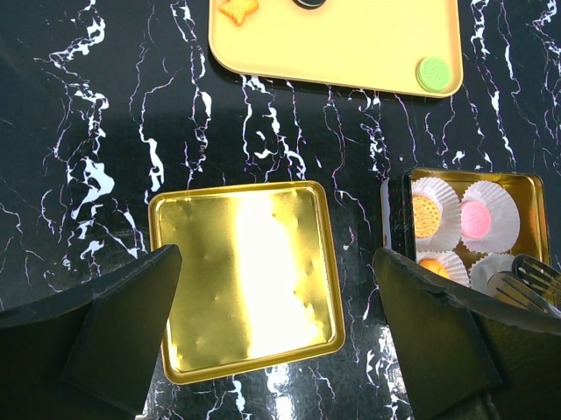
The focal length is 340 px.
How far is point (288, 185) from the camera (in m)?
0.356
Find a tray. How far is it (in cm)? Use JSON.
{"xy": [351, 44], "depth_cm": 39.7}
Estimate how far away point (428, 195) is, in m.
0.383
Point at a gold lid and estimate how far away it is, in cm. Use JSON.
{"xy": [241, 276], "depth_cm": 33.6}
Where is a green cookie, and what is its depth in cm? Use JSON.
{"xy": [432, 73], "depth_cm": 41.0}
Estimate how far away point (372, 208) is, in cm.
38.1
